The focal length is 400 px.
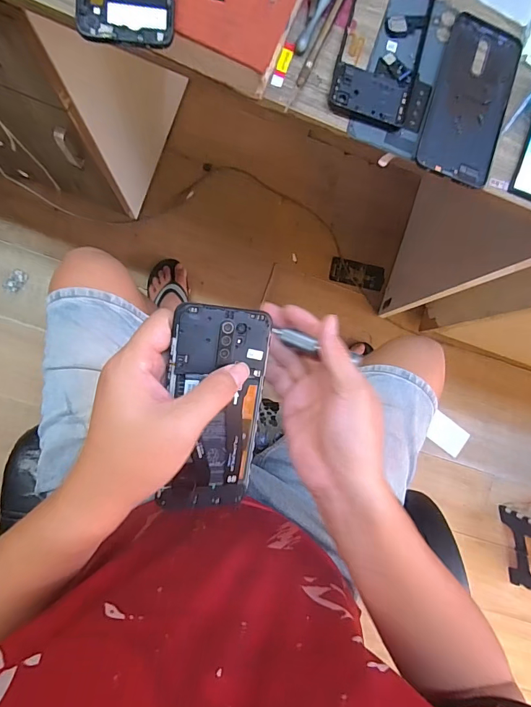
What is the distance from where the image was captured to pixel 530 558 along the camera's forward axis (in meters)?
1.074

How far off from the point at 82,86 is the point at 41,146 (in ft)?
0.620

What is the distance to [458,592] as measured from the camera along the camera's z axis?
13.74 inches

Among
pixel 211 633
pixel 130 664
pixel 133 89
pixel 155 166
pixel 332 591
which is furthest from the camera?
pixel 155 166

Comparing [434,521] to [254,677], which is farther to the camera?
[434,521]

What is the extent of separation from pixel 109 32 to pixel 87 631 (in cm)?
42.5

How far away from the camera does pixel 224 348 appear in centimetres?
29.4

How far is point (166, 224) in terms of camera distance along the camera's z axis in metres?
1.092

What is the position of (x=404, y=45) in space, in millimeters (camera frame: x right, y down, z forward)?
(135, -299, 393)

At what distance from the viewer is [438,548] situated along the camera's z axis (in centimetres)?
52.0

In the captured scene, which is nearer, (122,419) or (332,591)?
(122,419)

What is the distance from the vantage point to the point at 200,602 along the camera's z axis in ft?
0.891

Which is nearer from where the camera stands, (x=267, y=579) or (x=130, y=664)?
(x=130, y=664)

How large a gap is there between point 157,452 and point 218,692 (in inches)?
5.27

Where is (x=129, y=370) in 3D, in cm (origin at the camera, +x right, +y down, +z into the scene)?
(-8.9, 1.1, 26.3)

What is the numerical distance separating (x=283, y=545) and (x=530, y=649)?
135.8cm

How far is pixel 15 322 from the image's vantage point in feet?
3.476

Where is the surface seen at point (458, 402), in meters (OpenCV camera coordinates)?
(0.567, 0.144, 1.168)

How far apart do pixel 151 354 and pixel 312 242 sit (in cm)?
95.1

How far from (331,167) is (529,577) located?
1274 millimetres

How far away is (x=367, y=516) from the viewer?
1.025ft

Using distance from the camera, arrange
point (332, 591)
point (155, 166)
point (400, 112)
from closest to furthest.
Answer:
1. point (332, 591)
2. point (400, 112)
3. point (155, 166)

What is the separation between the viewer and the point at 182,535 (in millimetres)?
350
